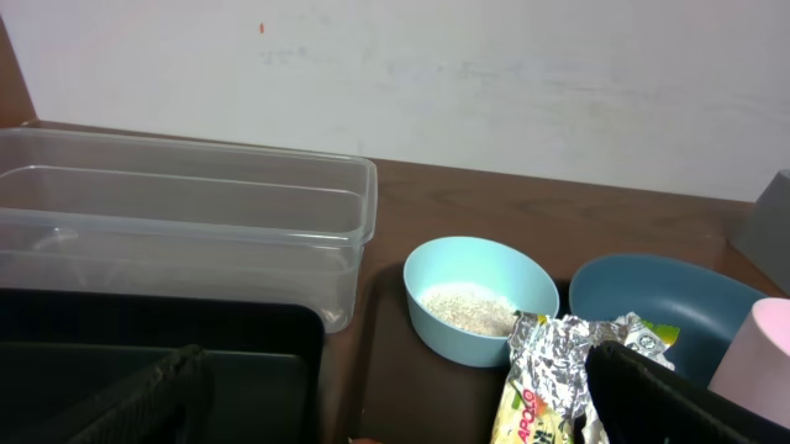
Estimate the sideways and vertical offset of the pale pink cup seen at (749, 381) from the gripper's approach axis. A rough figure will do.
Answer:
8 in right and 5 in down
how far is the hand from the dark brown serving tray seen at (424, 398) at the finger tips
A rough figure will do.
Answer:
roughly 8 in
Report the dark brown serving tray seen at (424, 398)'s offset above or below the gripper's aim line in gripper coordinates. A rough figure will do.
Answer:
6 in down
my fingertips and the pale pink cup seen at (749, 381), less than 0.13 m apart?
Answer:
no
